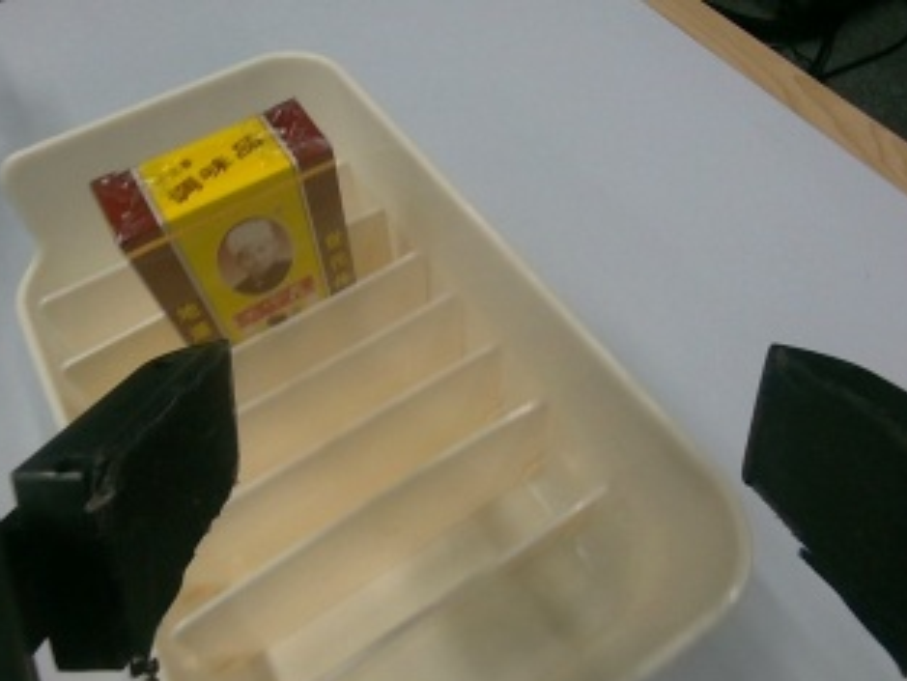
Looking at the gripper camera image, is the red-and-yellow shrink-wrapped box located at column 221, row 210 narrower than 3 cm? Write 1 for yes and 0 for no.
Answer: 0
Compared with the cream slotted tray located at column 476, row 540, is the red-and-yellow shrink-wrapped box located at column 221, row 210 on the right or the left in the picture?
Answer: left
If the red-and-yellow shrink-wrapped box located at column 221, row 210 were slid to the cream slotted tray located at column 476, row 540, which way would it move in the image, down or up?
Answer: down
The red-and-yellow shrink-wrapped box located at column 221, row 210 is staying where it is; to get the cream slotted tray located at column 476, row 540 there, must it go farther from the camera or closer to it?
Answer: closer
